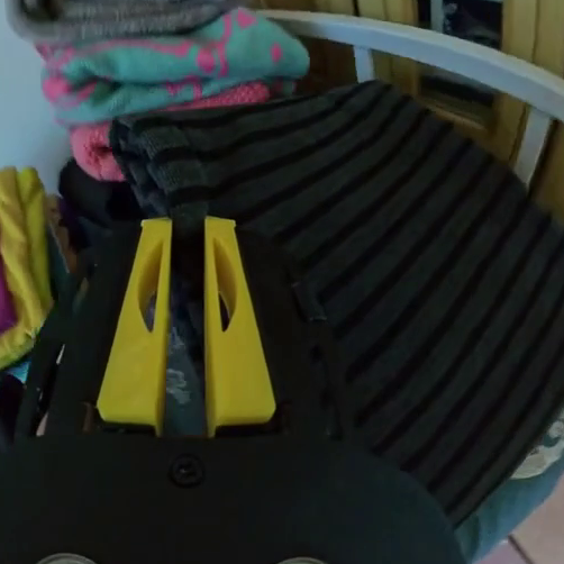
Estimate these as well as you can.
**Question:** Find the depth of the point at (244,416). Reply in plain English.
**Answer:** Roughly 6.6cm from the viewpoint.

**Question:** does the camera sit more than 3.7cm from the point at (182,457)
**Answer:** yes

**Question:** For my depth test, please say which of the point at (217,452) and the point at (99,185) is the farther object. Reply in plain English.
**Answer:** The more distant is the point at (99,185).

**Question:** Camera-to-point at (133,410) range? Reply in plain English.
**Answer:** Its depth is about 5.9cm.

